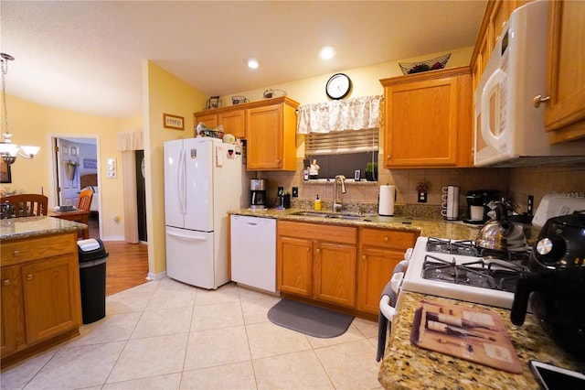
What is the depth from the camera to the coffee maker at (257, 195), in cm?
308.9
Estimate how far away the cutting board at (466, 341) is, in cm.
60.1
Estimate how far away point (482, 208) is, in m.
2.094
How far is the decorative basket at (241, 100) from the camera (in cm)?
341.0
